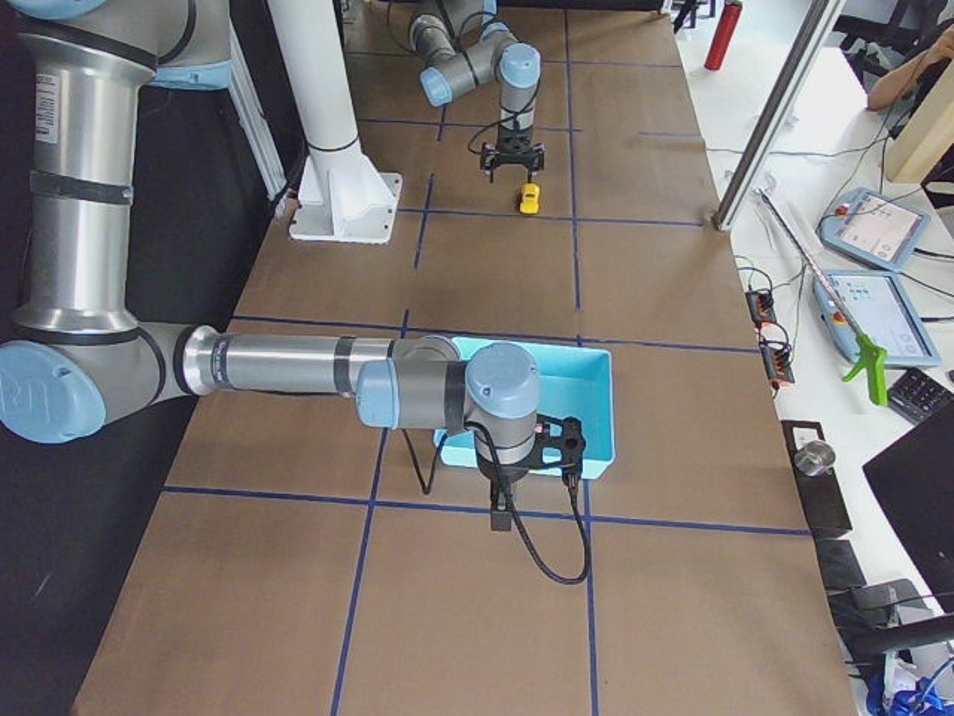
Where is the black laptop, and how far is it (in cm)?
(913, 479), 90.3 cm
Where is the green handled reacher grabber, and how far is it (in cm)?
(872, 357), 123.2 cm
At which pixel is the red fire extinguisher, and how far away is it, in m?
(725, 27), 1.985 m
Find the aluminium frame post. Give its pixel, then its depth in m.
(762, 152), 1.244 m
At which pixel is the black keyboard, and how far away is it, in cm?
(915, 396), 125.4 cm
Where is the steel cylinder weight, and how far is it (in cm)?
(814, 458), 108.4 cm
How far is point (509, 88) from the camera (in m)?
1.106
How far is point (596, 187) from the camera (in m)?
1.544
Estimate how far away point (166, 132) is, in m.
1.098
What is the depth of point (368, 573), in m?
0.954
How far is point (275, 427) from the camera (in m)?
1.115
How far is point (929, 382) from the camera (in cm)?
127.5
